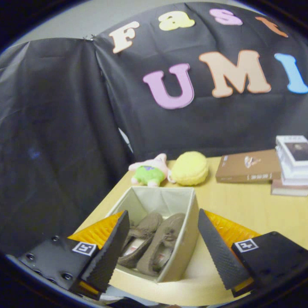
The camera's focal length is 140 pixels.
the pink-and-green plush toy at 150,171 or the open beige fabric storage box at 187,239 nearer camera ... the open beige fabric storage box
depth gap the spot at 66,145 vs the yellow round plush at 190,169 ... 10.2 centimeters
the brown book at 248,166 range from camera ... 46.4 centimeters
